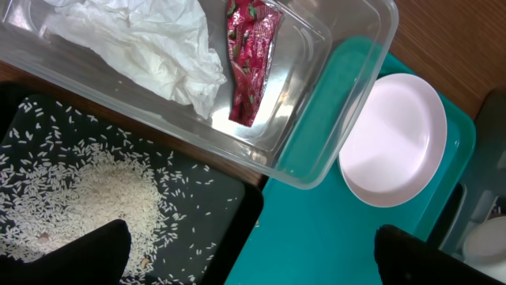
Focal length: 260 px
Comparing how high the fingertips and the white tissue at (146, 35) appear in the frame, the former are lower.
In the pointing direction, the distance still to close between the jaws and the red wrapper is 214 mm.
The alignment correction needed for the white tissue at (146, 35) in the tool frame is 97 mm to the left and 58 mm up.
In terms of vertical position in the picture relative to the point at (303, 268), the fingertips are further up.
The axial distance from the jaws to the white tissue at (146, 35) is 180 mm.
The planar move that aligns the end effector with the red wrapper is 1 mm to the right and 70 mm up.
